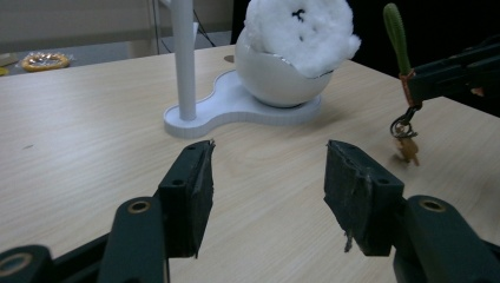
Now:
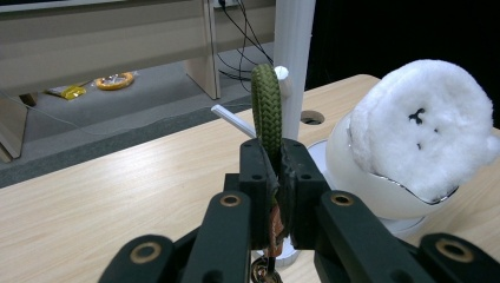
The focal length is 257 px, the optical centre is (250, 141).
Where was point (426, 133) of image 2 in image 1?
[305, 28]
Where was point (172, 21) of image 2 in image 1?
out of view
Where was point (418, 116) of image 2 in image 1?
[299, 14]
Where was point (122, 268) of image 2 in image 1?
on the gripper
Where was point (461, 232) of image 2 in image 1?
[341, 121]
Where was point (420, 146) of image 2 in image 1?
[301, 39]
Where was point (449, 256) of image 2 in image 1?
on the gripper
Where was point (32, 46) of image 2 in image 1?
out of view
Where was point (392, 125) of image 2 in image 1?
[276, 14]
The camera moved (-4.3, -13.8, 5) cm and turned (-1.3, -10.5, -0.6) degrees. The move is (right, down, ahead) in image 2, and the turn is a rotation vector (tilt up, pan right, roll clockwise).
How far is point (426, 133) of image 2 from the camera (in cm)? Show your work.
Same point in image 1: (305, 28)
Lens distortion: small
Without the rotation = (305, 28) rotated by (1.3, 10.5, 0.6) degrees = (359, 15)
Parallax in y = 15 - 133 = -118 px
Pixels from centre = 15 - 141 = -126 px
Depth = (focal length * move down - pixels from centre * move ahead) / parallax = (257 * (-13.8) - (-126) * 5) / (-118) = (-3546.6 - (-630)) / (-118) = -2916.6 / (-118) = 24.7 cm
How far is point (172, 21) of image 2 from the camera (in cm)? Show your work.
Same point in image 1: out of view, so can't triangulate
Estimated depth ≈ 139.8 cm
